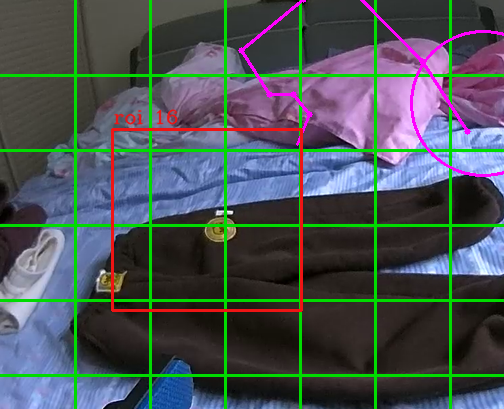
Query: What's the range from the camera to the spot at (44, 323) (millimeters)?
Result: roughly 536 mm
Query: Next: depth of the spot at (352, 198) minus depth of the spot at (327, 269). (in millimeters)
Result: roughly 134 mm
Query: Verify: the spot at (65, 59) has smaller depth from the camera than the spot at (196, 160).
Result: no
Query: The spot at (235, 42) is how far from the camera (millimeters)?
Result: roughly 2010 mm
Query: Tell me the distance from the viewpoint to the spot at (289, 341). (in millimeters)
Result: roughly 397 mm
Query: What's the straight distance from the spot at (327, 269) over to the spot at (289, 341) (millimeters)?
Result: roughly 109 mm
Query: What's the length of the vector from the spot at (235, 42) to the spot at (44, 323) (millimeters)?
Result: roughly 1774 mm
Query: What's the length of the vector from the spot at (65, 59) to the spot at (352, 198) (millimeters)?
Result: roughly 2233 mm
